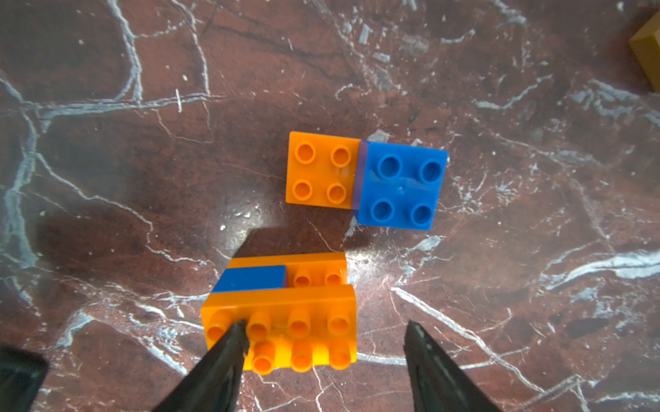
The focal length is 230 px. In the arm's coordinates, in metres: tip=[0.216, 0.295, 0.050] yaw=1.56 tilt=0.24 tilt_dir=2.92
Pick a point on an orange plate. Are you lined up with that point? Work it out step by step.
Orange plate: pixel (312, 269)
Where the gripper would land: (325, 332)
Error right in the image: about -0.005 m
Error up in the image: about 0.012 m
Image right, in the arm's axes = (cos(yaw), sin(yaw)) = (cos(1.56), sin(1.56)) = (0.011, 1.000)
Image up, in the arm's axes = (-sin(yaw), cos(yaw)) = (-1.000, 0.011)
Move = error right * image right + error up * image up = -0.005 * (0.011, 1.000) + 0.012 * (-1.000, 0.011) = (-0.012, -0.005) m
New position = tip + move = (0.216, 0.295) + (-0.012, -0.005) = (0.204, 0.290) m
Length of the move = sqrt((-0.012)^2 + (-0.005)^2) = 0.013 m
Lined up (within 0.02 m)? 0.013 < 0.02, so yes
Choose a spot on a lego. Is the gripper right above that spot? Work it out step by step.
Lego: pixel (321, 156)
Where the gripper would land: (325, 332)
Error right in the image: about -0.001 m
Error up in the image: about 0.066 m
Image right, in the arm's axes = (cos(yaw), sin(yaw)) = (cos(1.56), sin(1.56)) = (0.011, 1.000)
Image up, in the arm's axes = (-sin(yaw), cos(yaw)) = (-1.000, 0.011)
Move = error right * image right + error up * image up = -0.001 * (0.011, 1.000) + 0.066 * (-1.000, 0.011) = (-0.066, 0.000) m
New position = tip + move = (0.216, 0.295) + (-0.066, 0.000) = (0.150, 0.295) m
Length of the move = sqrt((-0.066)^2 + 0.000^2) = 0.066 m
Lined up (within 0.02 m)? 0.066 >= 0.02, so no
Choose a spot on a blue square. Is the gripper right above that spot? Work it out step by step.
Blue square: pixel (399, 179)
Where the gripper would land: (325, 332)
Error right in the image: about 0.030 m
Error up in the image: about 0.058 m
Image right, in the arm's axes = (cos(yaw), sin(yaw)) = (cos(1.56), sin(1.56)) = (0.011, 1.000)
Image up, in the arm's axes = (-sin(yaw), cos(yaw)) = (-1.000, 0.011)
Move = error right * image right + error up * image up = 0.030 * (0.011, 1.000) + 0.058 * (-1.000, 0.011) = (-0.058, 0.031) m
New position = tip + move = (0.216, 0.295) + (-0.058, 0.031) = (0.158, 0.326) m
Length of the move = sqrt((-0.058)^2 + 0.031^2) = 0.066 m
Lined up (within 0.02 m)? 0.066 >= 0.02, so no
